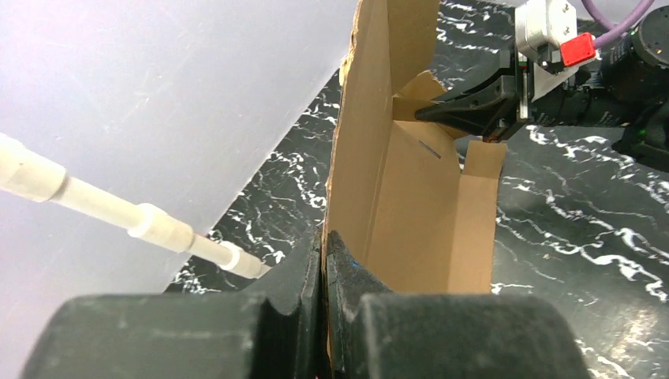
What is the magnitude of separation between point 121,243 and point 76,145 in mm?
199

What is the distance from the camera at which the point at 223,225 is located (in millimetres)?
729

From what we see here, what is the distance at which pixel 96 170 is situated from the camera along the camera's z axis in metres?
0.525

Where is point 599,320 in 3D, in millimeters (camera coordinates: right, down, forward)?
(347, 163, 431)

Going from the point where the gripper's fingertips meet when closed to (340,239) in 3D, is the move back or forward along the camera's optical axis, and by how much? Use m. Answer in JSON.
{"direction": "back", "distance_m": 0.024}

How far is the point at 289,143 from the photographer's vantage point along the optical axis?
2.457 feet

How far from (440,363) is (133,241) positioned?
705 millimetres

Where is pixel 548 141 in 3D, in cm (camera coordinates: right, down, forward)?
(35.3, -8.2, 54.0)

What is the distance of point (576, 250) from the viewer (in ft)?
1.541

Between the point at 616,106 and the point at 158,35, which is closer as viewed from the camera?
the point at 616,106

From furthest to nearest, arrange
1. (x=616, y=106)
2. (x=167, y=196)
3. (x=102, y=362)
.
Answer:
1. (x=167, y=196)
2. (x=616, y=106)
3. (x=102, y=362)

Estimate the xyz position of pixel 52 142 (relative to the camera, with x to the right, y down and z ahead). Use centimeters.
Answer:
(-38.5, -7.0, 47.0)

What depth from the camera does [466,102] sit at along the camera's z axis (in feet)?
1.177

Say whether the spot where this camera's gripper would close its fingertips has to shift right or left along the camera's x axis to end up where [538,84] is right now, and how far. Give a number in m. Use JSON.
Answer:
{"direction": "right", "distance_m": 0.190}

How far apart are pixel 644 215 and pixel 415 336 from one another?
59.7cm

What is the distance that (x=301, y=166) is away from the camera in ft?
2.328

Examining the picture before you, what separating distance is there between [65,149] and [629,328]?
789 mm

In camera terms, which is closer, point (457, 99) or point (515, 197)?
point (457, 99)

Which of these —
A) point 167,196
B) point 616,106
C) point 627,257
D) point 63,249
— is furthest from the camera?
point 167,196

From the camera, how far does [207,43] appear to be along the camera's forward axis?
55.9 cm

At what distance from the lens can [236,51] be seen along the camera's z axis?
599 millimetres

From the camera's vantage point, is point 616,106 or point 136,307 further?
point 616,106

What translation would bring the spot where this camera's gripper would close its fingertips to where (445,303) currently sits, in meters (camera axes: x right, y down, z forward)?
(0.014, -0.007, -0.116)

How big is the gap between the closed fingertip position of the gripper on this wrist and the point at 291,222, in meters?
0.524

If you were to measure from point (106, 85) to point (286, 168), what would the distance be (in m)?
0.347

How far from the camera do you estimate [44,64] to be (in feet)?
1.415

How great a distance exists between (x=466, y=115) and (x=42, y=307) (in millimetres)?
711
